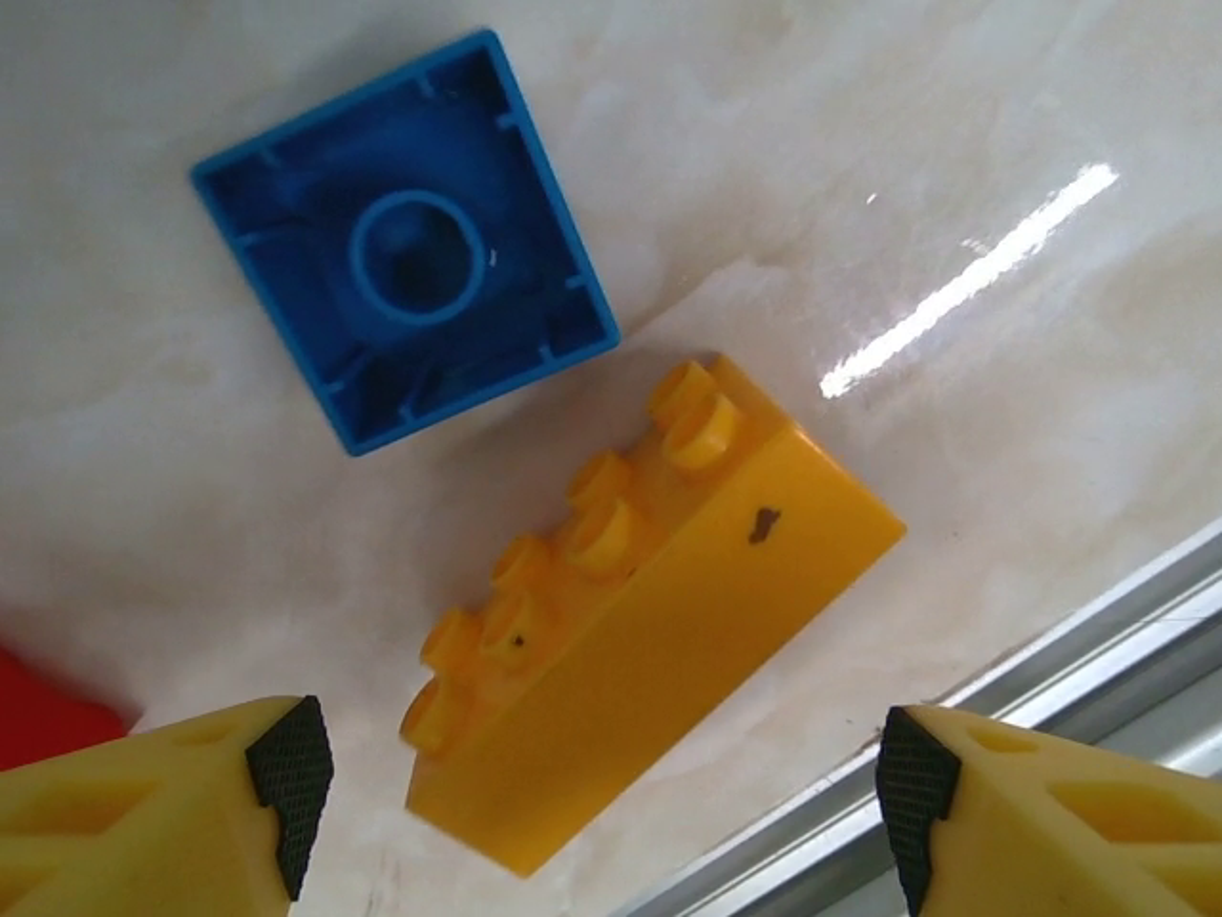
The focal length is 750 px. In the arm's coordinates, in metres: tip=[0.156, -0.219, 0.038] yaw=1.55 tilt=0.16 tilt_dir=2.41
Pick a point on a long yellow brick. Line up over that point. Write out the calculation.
Long yellow brick: at (650, 612)
Spot straight below the gripper: (604, 739)
Offset right in the image ~ 0.005 m
Offset up in the image ~ 0.022 m
Image right, in the arm's axes = (cos(yaw), sin(yaw)) = (cos(1.55), sin(1.55)) = (0.021, 1.000)
Image up, in the arm's axes = (-sin(yaw), cos(yaw)) = (-1.000, 0.021)
Move = offset right * image right + offset up * image up = 0.005 * (0.021, 1.000) + 0.022 * (-1.000, 0.021) = (-0.022, 0.005) m
Target = tip + move = (0.156, -0.219) + (-0.022, 0.005) = (0.134, -0.214) m
Distance to move = sqrt((-0.022)**2 + 0.005**2) = 0.023 m
Lined up already (within 0.02 m)? 0.023 >= 0.02, so no
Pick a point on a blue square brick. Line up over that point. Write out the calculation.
Blue square brick: at (405, 268)
Spot straight below the gripper: (604, 739)
Offset right in the image ~ -0.022 m
Offset up in the image ~ 0.056 m
Image right, in the arm's axes = (cos(yaw), sin(yaw)) = (cos(1.55), sin(1.55)) = (0.021, 1.000)
Image up, in the arm's axes = (-sin(yaw), cos(yaw)) = (-1.000, 0.021)
Move = offset right * image right + offset up * image up = -0.022 * (0.021, 1.000) + 0.056 * (-1.000, 0.021) = (-0.056, -0.021) m
Target = tip + move = (0.156, -0.219) + (-0.056, -0.021) = (0.100, -0.240) m
Distance to move = sqrt((-0.056)**2 + (-0.021)**2) = 0.060 m
Lined up already (within 0.02 m)? 0.060 >= 0.02, so no
